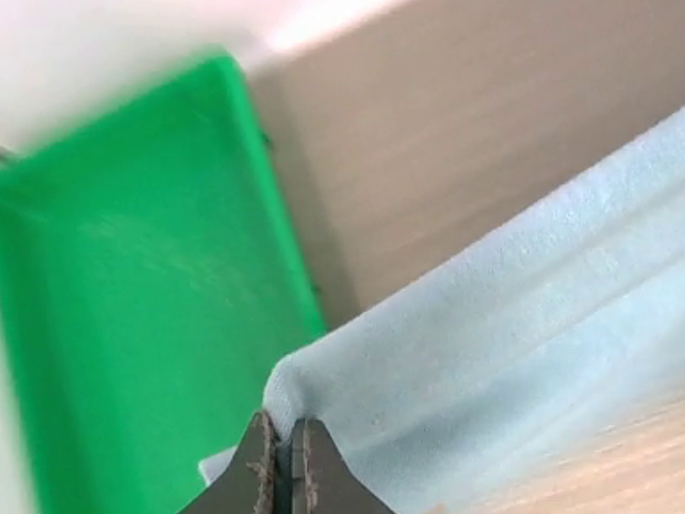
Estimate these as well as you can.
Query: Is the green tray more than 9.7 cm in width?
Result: yes
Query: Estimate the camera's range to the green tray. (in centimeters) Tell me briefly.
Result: The distance from the camera to the green tray is 57.2 cm.
